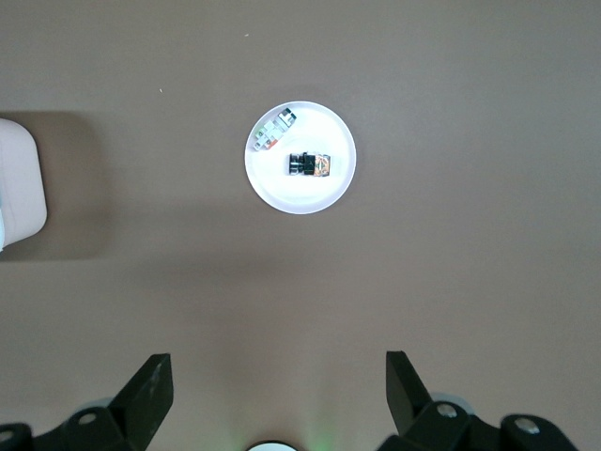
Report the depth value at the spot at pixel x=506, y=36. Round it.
around 58 cm
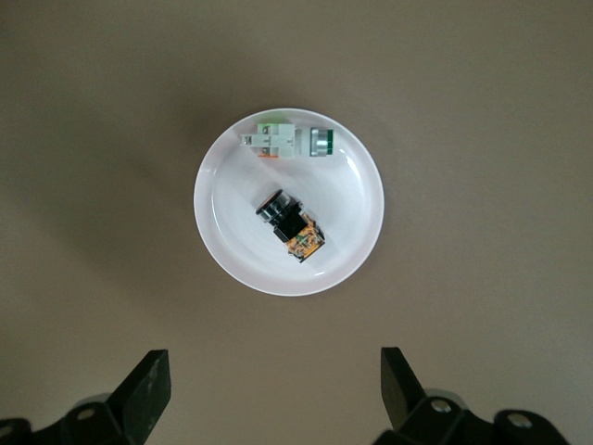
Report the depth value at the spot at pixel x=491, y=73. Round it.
around 32 cm
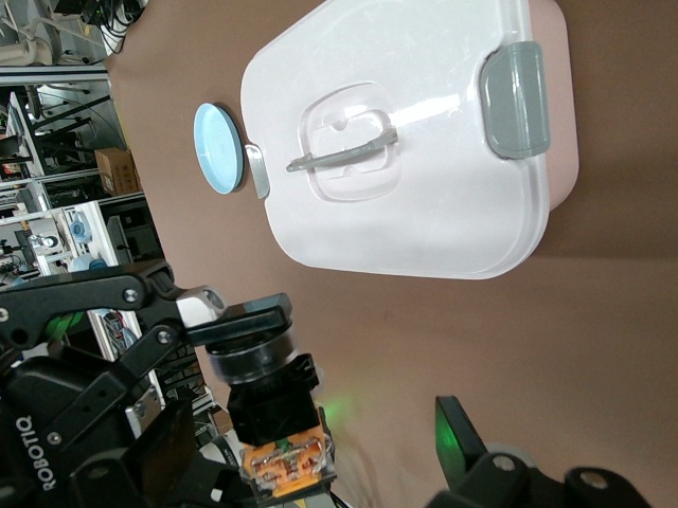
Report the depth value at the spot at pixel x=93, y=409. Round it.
around 15 cm
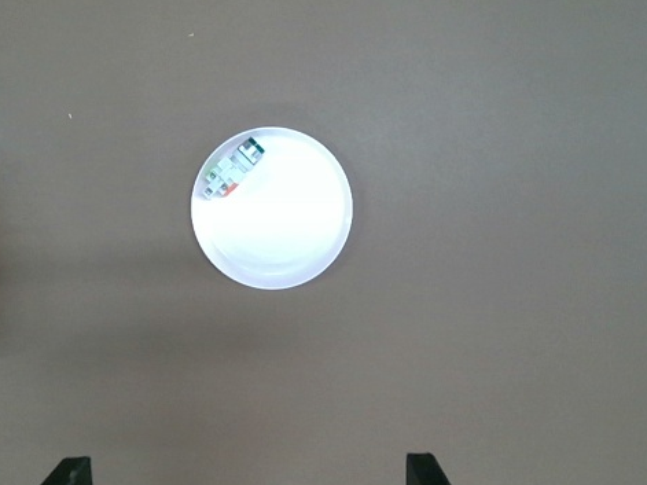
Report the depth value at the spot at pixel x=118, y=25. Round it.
around 59 cm
